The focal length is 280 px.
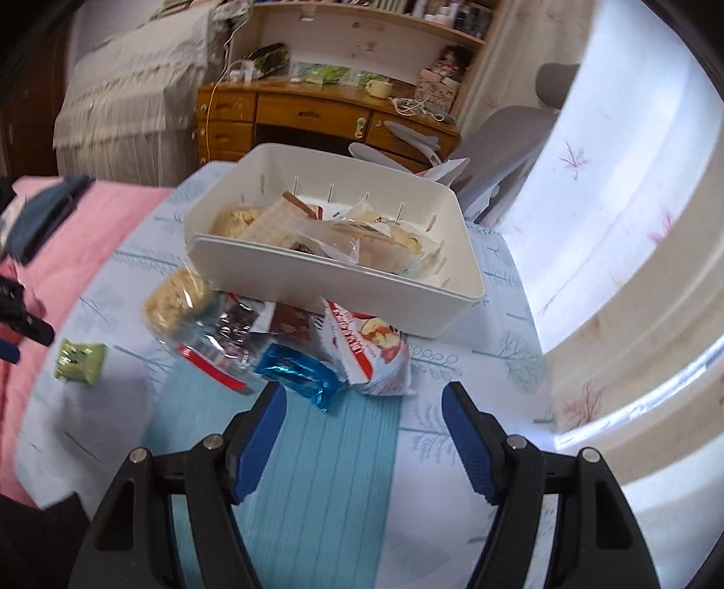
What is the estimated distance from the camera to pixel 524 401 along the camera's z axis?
295mm

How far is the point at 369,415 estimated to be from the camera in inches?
9.79

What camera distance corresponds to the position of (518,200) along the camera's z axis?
49.5 cm

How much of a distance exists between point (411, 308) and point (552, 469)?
22.1cm

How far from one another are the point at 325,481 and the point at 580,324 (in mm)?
362

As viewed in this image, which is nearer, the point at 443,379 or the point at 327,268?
the point at 327,268

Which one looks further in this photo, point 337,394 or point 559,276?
point 559,276

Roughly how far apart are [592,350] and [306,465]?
1.151 ft

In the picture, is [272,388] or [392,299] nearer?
[272,388]

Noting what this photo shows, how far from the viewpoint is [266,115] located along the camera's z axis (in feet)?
3.21

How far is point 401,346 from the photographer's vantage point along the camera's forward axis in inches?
9.41

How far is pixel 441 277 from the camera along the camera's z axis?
37.8cm

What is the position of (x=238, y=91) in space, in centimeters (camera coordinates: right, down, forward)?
(-53.3, -89.5, 89.0)

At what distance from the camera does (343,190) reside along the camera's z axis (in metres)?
0.44

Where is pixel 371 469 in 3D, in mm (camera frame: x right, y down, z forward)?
(8, 155, 215)

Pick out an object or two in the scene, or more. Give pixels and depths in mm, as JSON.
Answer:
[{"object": "white box", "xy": [318, 281], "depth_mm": 259}, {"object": "blue snack", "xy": [297, 374], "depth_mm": 240}]

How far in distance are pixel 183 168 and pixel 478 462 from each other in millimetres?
1647

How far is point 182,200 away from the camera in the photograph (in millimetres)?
394
